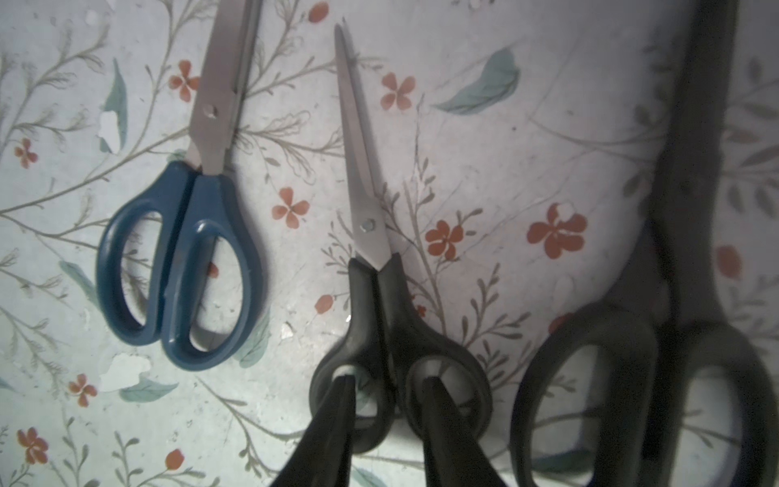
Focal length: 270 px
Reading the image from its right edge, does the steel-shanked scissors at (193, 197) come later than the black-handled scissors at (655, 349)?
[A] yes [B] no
A
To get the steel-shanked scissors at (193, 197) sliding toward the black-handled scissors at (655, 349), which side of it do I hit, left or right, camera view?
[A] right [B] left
B
